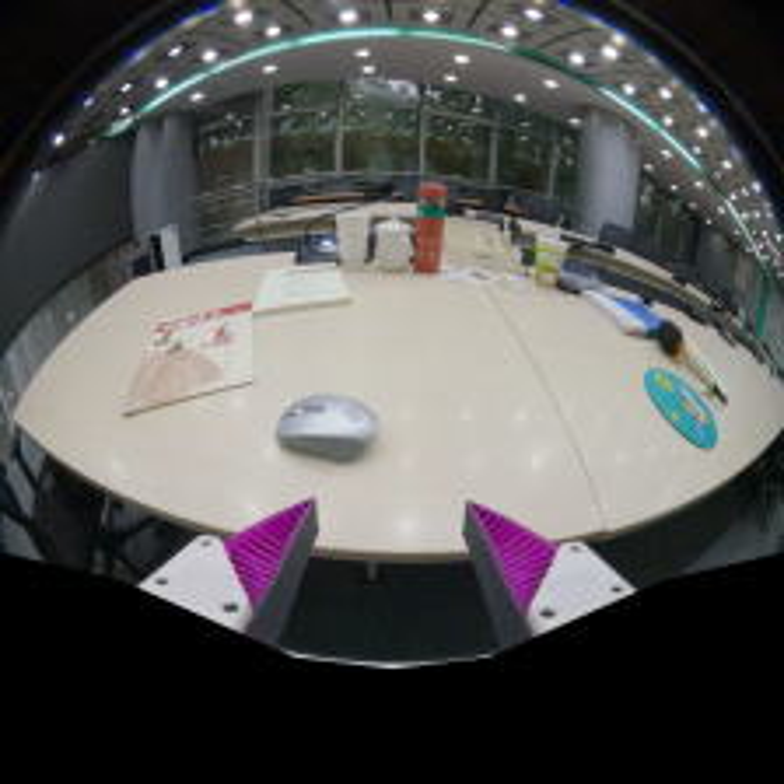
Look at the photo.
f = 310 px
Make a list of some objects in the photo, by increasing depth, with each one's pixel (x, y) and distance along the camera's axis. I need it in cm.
1. silver computer mouse: [334, 428], 26.7 cm
2. magazine: [204, 351], 41.1 cm
3. white notebook: [624, 320], 54.9 cm
4. white notebook: [285, 288], 58.3 cm
5. red bottle: [432, 201], 59.4 cm
6. white lidded mug: [393, 250], 66.0 cm
7. magazine: [477, 278], 70.7 cm

